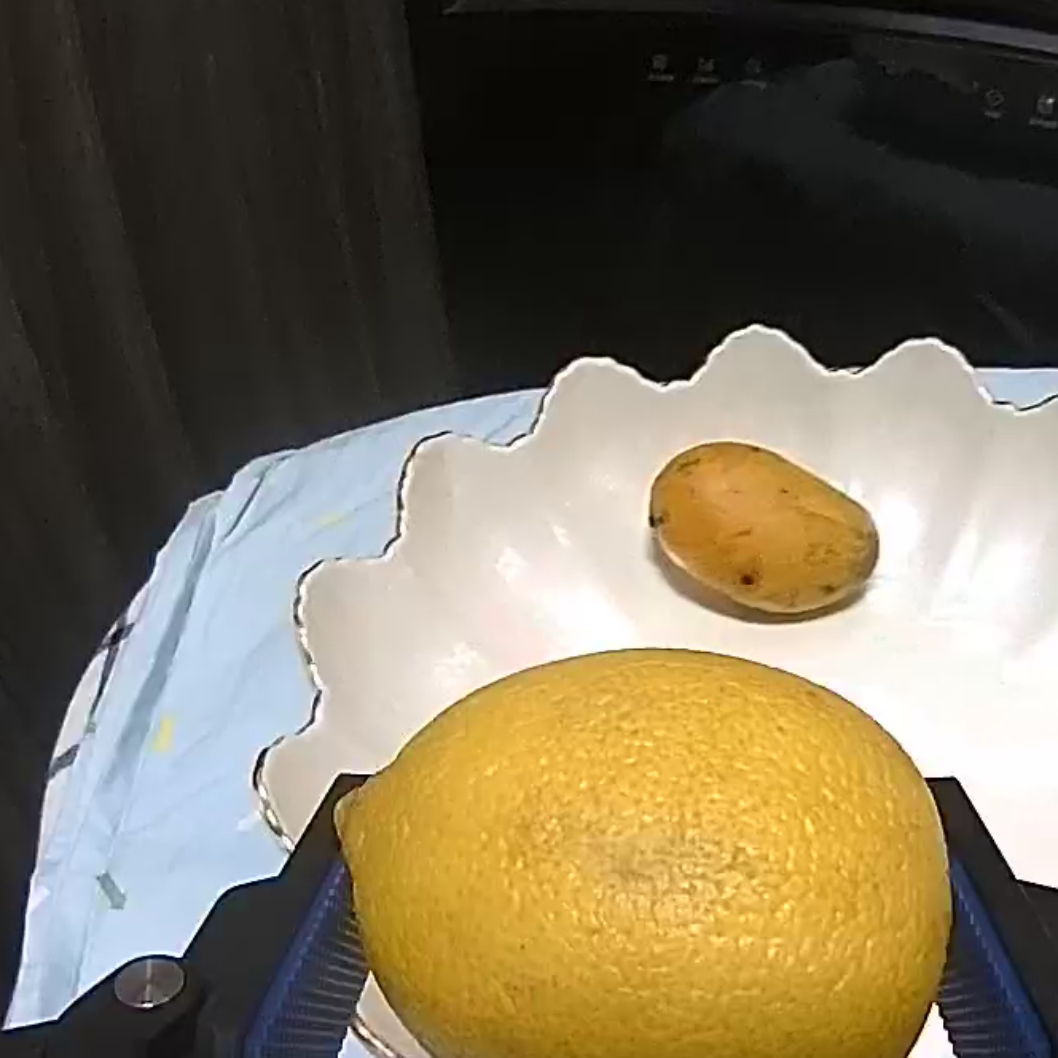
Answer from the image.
Were the two exactly the same model, which would appear tinier in this gripper's view, the large yellow citrus fruit seen at column 649, row 901 or the dishwasher?
(A) the large yellow citrus fruit
(B) the dishwasher
B
From the viewpoint of someone facing the lens, which side is the large yellow citrus fruit seen at column 649, row 901 on when compared to the dishwasher, right or left?
(A) right
(B) left
A
Which way in the image should the large yellow citrus fruit seen at column 649, row 901 be dragged so it ends up nearer the dishwasher, left or right?
(A) right
(B) left
A
